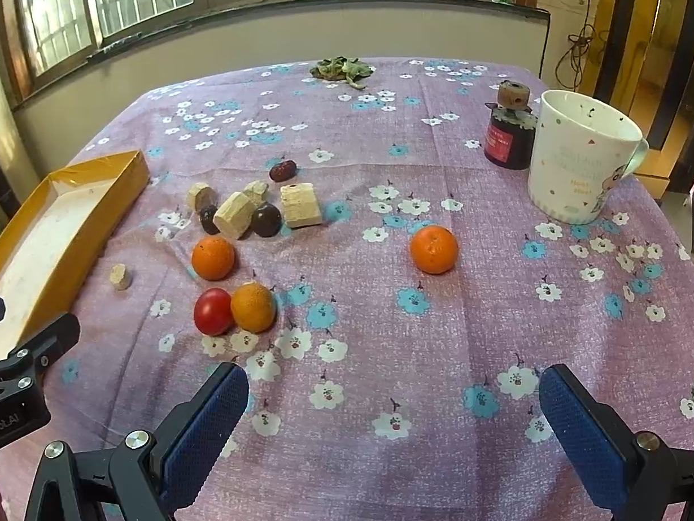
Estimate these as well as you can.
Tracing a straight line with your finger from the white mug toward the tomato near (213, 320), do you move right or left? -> Left
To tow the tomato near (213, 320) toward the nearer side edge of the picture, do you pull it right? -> No
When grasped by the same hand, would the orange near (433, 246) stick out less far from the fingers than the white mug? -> Yes
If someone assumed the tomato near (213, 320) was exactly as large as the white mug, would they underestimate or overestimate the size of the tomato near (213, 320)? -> Overestimate
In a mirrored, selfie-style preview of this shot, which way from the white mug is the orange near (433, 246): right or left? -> Right
